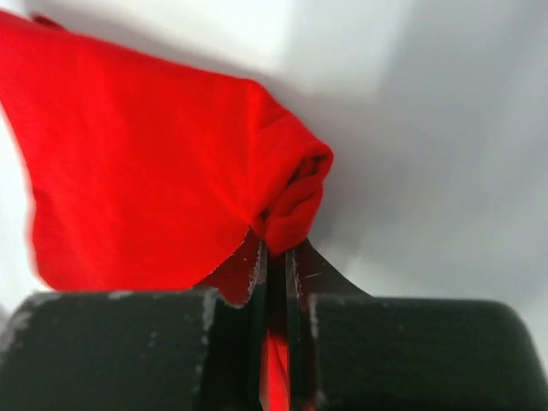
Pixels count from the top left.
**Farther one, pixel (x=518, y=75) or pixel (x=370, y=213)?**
Pixel (x=370, y=213).

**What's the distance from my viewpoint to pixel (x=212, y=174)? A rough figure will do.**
16 cm.

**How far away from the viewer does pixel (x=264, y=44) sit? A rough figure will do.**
13 cm.

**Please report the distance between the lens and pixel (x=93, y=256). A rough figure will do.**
23 cm.

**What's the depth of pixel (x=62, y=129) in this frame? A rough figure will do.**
20 cm.

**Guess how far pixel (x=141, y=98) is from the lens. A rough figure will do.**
16 cm.

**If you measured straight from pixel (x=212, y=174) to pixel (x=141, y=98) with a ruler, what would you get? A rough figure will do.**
5 cm.

